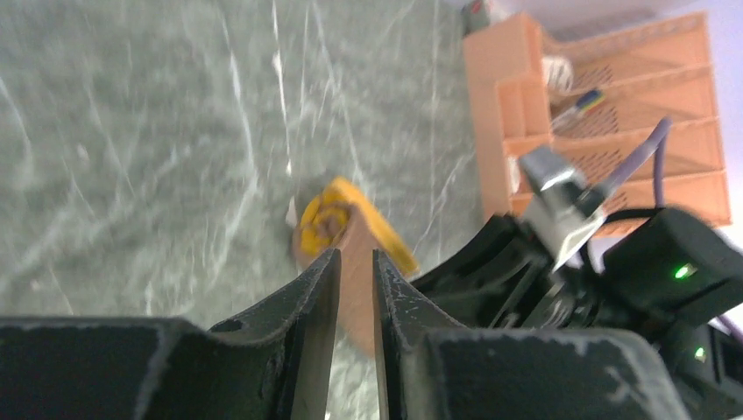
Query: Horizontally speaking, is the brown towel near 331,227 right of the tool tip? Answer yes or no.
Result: No
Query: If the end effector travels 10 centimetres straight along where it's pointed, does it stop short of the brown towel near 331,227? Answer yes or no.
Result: No
